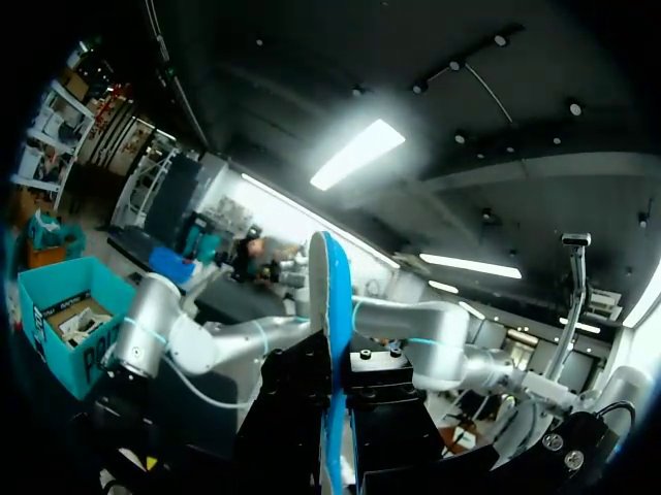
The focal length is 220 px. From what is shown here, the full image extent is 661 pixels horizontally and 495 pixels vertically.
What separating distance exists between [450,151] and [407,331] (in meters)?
2.519

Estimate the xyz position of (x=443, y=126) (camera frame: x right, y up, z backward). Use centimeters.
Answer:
(116.8, 140.0, -189.1)

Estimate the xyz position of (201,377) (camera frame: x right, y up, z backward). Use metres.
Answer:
(-0.451, -0.416, -0.539)

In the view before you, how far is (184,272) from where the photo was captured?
3.965 feet

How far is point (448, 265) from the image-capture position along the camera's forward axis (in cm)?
422.9

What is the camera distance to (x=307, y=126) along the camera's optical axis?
297.7 centimetres

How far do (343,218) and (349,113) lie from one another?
268.5cm

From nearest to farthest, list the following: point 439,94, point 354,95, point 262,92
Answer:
point 439,94 → point 354,95 → point 262,92

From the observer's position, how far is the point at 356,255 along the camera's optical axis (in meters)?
5.230

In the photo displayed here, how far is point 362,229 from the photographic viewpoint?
16.321ft

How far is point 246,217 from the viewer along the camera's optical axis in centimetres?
435.2

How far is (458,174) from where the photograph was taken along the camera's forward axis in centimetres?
211.3

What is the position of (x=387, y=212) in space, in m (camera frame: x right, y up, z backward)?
(0.978, 0.787, -4.088)

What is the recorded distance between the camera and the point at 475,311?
192.76 inches

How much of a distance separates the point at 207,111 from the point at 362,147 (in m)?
3.783

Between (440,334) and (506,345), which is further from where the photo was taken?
(506,345)

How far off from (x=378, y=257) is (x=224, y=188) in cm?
400.9

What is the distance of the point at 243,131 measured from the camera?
3743mm

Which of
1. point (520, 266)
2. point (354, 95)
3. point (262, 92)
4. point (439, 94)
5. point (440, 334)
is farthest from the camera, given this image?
point (520, 266)

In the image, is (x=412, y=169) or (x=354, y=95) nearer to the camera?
(x=354, y=95)

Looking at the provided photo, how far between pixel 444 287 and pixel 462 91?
15.849 feet

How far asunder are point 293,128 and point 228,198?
7.159ft

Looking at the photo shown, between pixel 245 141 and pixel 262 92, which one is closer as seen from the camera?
pixel 262 92
